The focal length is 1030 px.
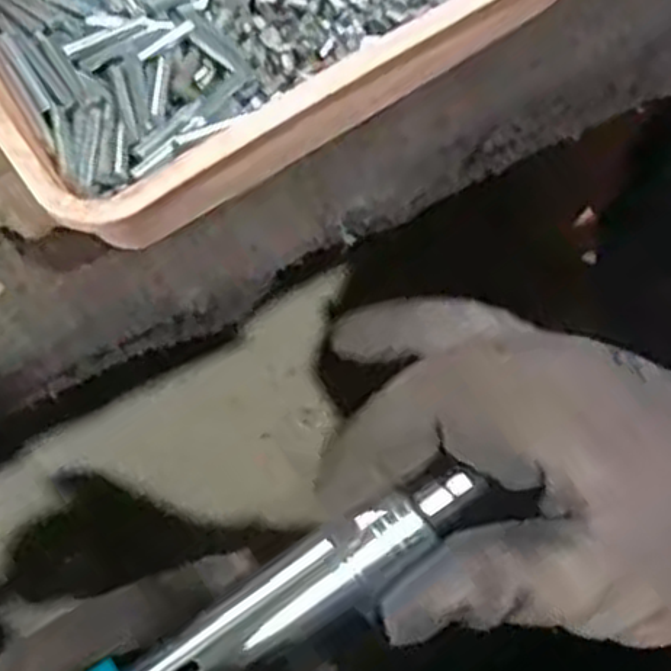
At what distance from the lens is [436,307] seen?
1.068 ft

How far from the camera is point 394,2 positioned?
0.333 m

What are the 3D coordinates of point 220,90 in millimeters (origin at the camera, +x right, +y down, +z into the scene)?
(-36, -77, 320)

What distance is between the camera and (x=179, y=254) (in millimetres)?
313

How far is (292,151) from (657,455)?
0.141 m

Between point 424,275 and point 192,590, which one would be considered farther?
point 424,275

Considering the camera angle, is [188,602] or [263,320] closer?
[188,602]

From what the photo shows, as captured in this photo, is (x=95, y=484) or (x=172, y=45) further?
(x=95, y=484)

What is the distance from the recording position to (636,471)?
247 mm

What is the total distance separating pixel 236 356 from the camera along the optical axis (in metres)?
0.915

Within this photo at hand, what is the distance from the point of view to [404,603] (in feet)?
0.830

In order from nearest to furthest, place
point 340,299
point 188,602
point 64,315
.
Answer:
point 188,602
point 64,315
point 340,299

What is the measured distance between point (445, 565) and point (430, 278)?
0.627m

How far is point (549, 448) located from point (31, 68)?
0.639ft

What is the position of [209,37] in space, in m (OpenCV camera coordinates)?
(-0.040, -0.096, 0.327)

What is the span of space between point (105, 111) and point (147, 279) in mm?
54

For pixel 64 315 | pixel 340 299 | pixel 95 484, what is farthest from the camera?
pixel 340 299

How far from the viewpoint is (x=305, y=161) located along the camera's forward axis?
12.59 inches

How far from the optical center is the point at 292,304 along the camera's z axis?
0.904 m

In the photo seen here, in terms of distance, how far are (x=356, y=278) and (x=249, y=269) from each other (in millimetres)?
577

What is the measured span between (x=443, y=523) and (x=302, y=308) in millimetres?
652

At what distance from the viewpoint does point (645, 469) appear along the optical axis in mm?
248

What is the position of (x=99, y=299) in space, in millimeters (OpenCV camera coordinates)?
(-72, -11, 311)
